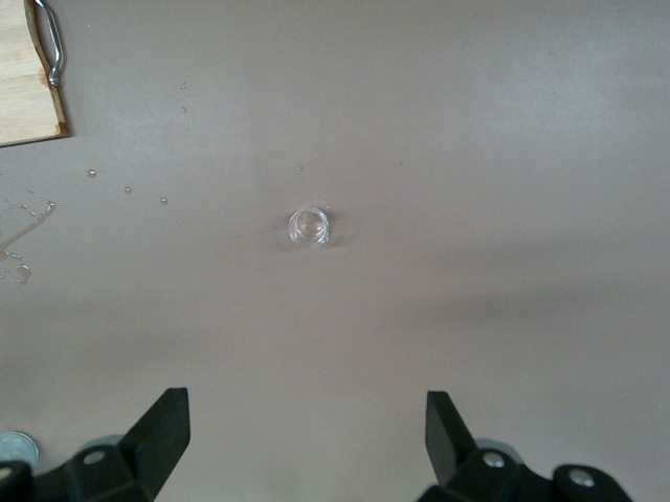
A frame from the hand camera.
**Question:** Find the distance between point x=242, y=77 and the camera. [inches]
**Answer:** 20

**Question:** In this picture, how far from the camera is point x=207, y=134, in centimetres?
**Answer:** 53

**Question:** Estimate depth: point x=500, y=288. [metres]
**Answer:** 0.57

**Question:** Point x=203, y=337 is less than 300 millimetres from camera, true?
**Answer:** no

